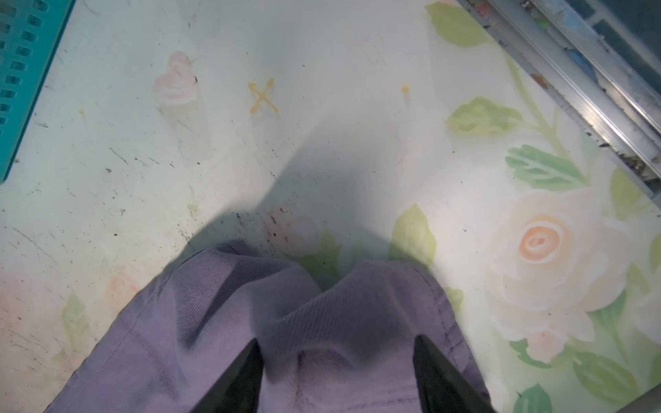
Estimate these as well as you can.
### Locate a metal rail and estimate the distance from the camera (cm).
(590, 89), 17.0 cm

